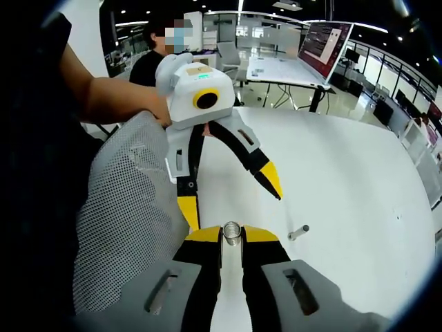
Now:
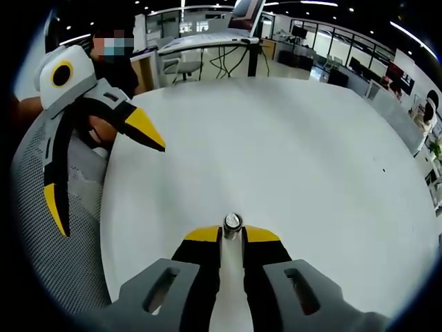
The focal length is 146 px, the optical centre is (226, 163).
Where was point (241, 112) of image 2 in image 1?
[309, 151]
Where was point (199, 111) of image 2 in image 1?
[278, 143]
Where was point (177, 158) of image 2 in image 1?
hidden
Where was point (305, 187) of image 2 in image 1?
[341, 219]
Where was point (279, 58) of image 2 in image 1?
[331, 79]
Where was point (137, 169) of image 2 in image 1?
[231, 183]
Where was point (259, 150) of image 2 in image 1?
[319, 187]
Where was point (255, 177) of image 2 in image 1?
[314, 207]
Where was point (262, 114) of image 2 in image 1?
[323, 156]
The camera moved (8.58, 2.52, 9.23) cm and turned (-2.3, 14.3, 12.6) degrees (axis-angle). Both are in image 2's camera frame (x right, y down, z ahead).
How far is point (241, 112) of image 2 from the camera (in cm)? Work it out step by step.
Match in image 1: (309, 151)
Lens distortion: too large to triangulate
Estimated depth ≈ 30.1 cm
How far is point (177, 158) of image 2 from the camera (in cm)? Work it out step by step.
Match in image 1: hidden, so can't triangulate
Estimated depth ≈ 21.7 cm
